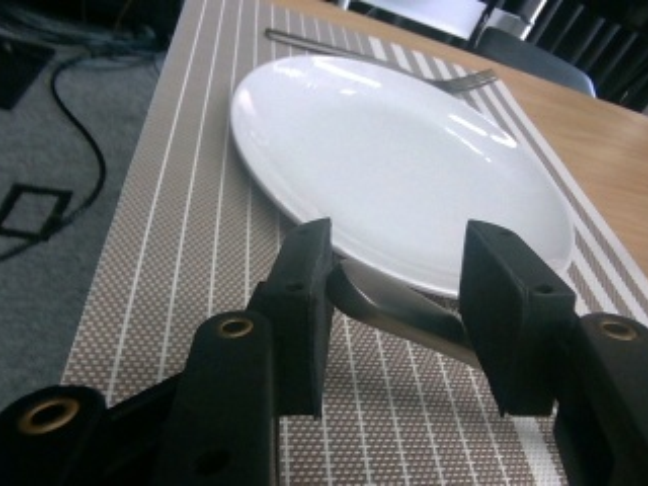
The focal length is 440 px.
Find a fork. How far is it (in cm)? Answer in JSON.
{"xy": [460, 82], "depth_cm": 38.5}
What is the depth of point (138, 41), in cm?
139.4
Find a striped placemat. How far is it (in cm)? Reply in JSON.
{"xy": [410, 430], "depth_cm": 15.1}
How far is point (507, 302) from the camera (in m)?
0.08
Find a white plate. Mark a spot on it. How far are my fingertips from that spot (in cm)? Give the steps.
Where the fingertips would meet: pixel (395, 272), depth ≈ 11.4 cm
White plate: pixel (371, 152), depth ≈ 26.1 cm
Ahead = object depth - fingertip depth = 26.1 - 11.4 = 14.7 cm
Right of the fingertips ≈ -0.2 cm
Down from the fingertips ≈ -6.1 cm
Straight-line distance = √(ahead² + right² + down²) = √(14.7² + (-0.2)² + (-6.1)²) = 15.9 cm
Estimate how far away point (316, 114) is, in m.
0.27
